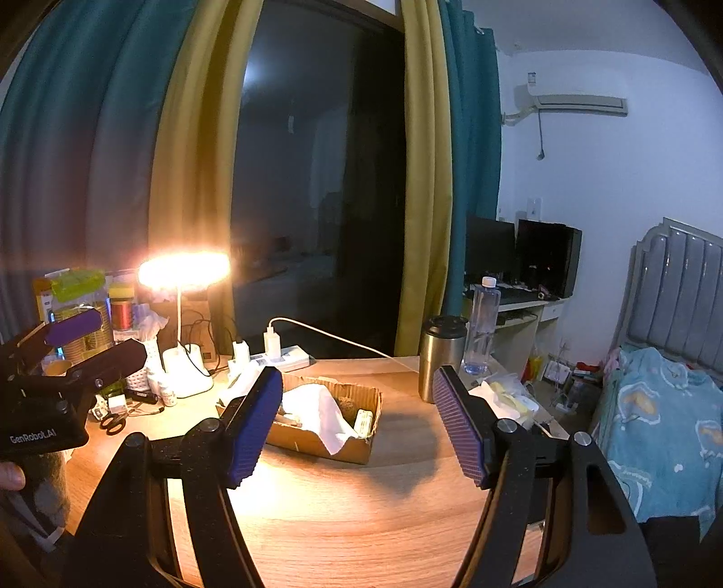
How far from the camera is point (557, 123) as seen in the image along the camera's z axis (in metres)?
1.378

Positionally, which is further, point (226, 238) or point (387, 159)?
point (387, 159)

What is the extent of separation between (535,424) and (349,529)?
365mm

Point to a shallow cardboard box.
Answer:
[316,441]

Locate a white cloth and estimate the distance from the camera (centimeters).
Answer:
(316, 407), 36.8 centimeters

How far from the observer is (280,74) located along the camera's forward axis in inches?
32.24

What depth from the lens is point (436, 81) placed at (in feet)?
2.860

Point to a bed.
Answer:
(664, 421)

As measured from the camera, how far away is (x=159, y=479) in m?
0.061

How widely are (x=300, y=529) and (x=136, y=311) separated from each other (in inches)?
20.22

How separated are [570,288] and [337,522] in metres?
1.845

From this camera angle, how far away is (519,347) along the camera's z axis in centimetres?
147.1

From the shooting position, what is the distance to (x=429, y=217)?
100.8 centimetres

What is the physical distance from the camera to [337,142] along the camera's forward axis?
1.008 m

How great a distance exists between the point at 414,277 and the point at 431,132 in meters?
0.584

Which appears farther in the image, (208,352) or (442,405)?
(208,352)

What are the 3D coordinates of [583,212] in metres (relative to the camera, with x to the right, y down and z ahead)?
(1.574, -0.575, 1.397)

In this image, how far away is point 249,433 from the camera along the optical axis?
85mm

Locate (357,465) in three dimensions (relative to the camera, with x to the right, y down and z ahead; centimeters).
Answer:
(0.0, 25.8, 36.8)

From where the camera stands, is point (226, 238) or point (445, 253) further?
point (445, 253)
